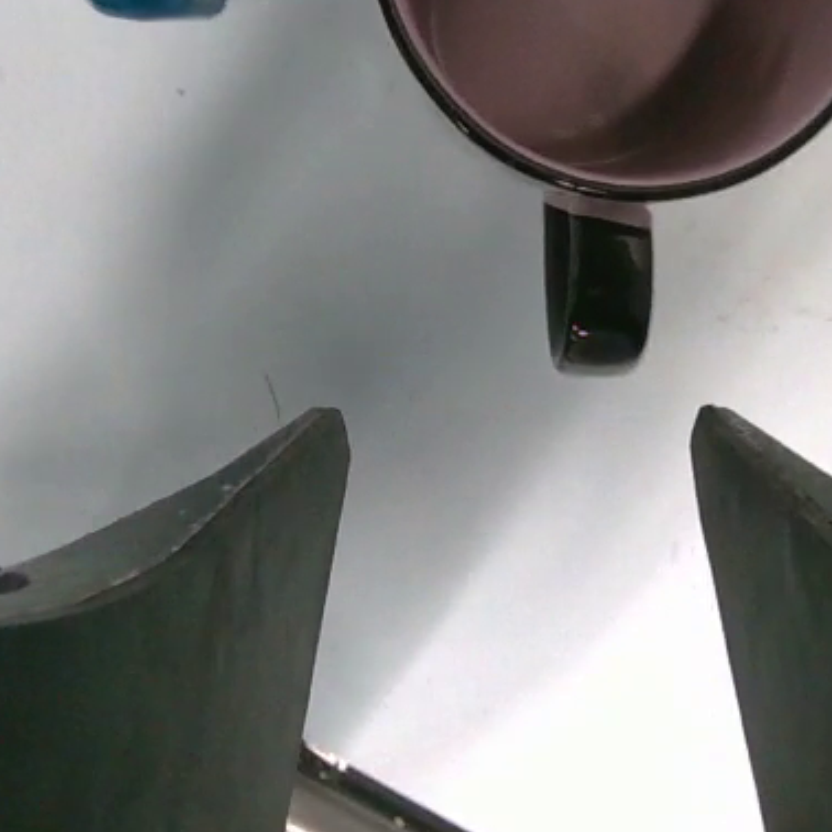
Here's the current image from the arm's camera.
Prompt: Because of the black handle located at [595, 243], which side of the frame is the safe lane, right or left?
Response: Left.

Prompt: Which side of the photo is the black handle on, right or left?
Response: Right.

